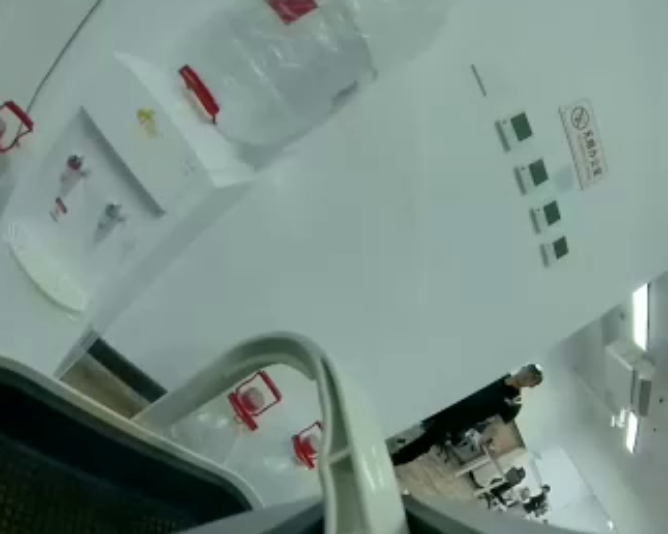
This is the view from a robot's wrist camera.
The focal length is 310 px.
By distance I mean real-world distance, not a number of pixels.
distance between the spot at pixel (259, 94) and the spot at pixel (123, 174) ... 248 mm
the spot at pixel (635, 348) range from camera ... 2744 mm
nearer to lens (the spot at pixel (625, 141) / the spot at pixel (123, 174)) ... The spot at pixel (123, 174)
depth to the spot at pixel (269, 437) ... 796 mm
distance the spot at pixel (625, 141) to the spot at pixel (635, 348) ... 3702 mm
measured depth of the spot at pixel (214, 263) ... 816 mm
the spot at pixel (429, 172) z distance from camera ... 767 mm
